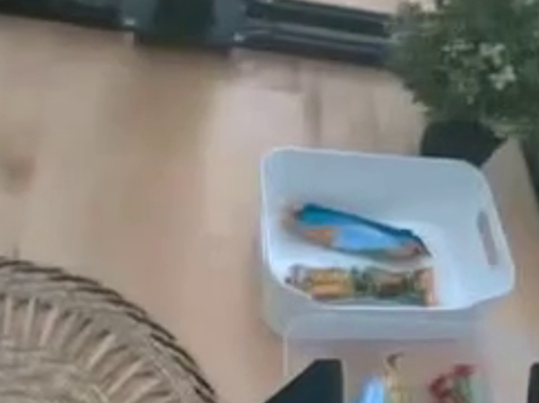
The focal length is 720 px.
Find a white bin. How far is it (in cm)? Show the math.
Pixel: (426, 197)
Endpoints: (387, 156), (387, 337)
Span in pixels = 337 − 156 = 181 px
True span ≈ 15.4 cm
Depth = focal length × true span / span in pixels = 720 × 15.4 / 181 = 61.3 cm
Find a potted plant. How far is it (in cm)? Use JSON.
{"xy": [495, 45], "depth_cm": 57.1}
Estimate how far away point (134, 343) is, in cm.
53.5
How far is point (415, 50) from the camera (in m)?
0.615
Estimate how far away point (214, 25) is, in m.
0.724
